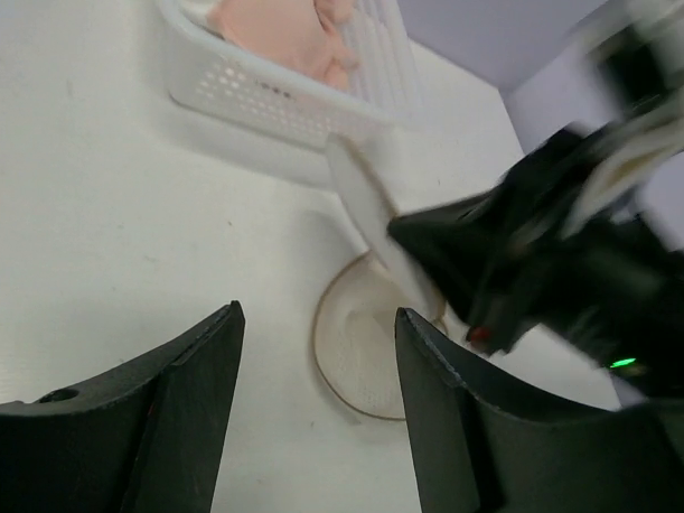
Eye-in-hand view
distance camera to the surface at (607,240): 16.8 cm
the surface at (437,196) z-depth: 58.8 cm
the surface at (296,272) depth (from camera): 39.6 cm
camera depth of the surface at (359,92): 50.1 cm
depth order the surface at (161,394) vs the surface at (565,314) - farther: The surface at (565,314)
